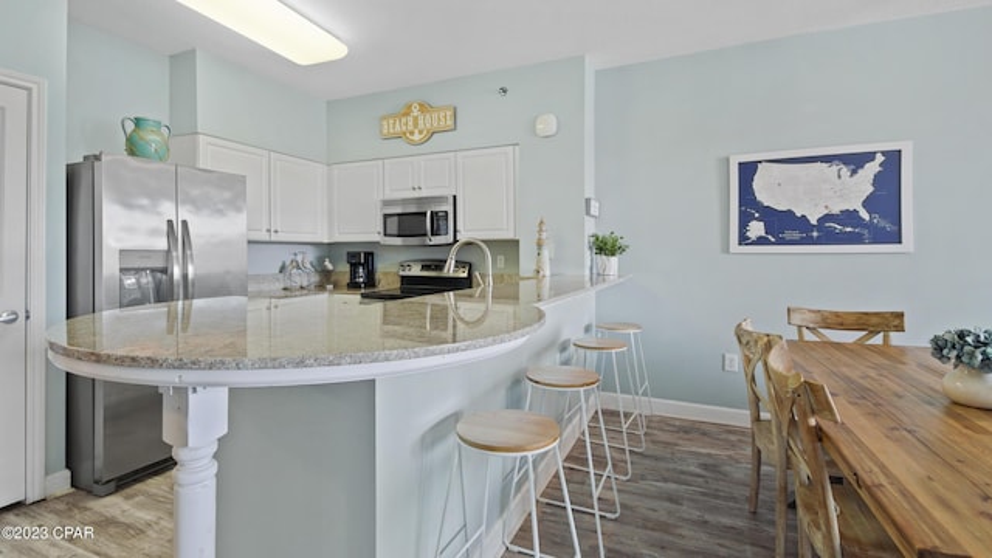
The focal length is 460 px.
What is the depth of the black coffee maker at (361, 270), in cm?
439.5
